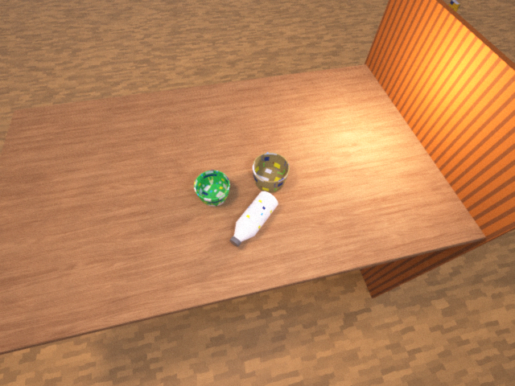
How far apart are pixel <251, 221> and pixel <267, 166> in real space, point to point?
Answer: 22.8cm.
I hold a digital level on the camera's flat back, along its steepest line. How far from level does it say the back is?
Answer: 31 deg.
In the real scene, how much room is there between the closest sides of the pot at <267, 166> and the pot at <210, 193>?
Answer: 7.5cm.
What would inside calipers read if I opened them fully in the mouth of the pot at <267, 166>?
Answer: 10.3cm.
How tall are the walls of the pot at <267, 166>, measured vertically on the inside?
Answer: 6.4cm.
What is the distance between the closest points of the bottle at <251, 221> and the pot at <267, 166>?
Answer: 2.2cm.
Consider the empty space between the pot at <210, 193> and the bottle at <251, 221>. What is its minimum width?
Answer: 7.2cm.
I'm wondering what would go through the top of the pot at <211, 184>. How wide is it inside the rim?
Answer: 9.6cm.
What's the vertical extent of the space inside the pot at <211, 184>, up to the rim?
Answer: 5.6cm.
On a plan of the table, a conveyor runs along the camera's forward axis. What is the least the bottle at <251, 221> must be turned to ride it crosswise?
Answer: 55 deg.
